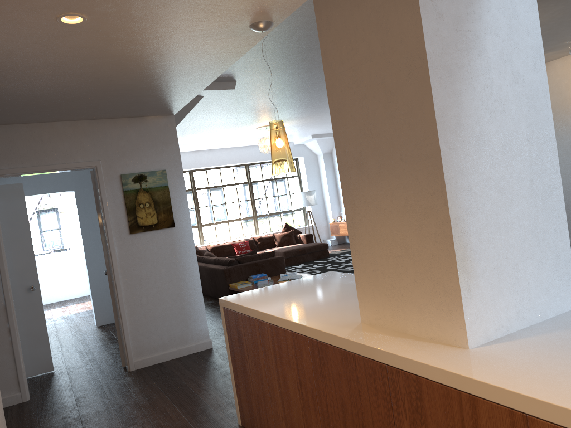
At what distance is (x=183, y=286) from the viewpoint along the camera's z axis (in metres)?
5.17

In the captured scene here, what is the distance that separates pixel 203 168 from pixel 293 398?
1063cm

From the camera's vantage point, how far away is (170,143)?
5.17 meters

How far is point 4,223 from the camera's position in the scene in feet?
16.9

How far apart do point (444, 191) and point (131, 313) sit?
4.02 meters

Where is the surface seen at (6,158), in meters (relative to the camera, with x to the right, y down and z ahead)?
(-2.52, -0.50, 4.48)

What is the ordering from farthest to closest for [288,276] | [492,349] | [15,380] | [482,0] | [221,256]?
[221,256], [288,276], [15,380], [482,0], [492,349]

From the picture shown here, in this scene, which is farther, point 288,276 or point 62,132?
point 288,276

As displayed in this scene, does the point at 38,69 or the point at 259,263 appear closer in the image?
the point at 38,69

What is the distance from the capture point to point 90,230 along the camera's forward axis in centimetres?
738

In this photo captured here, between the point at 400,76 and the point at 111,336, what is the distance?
5.93 m

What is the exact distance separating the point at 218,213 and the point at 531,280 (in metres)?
11.4

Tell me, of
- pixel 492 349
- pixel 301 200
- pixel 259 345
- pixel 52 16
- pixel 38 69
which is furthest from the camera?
pixel 301 200

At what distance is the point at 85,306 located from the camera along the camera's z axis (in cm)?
953

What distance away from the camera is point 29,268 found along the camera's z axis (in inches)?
206

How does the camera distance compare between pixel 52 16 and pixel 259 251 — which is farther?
pixel 259 251

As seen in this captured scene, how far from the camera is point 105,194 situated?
4840mm

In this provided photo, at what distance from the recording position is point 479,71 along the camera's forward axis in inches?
67.5

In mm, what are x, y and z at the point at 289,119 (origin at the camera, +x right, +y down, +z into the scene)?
(71, -1855, 9707)

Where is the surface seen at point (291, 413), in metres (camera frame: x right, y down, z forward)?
(0.03, 1.03, 2.54)

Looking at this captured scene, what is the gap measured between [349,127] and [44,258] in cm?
1030

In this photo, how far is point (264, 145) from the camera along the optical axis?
10.2 m

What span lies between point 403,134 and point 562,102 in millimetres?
7423
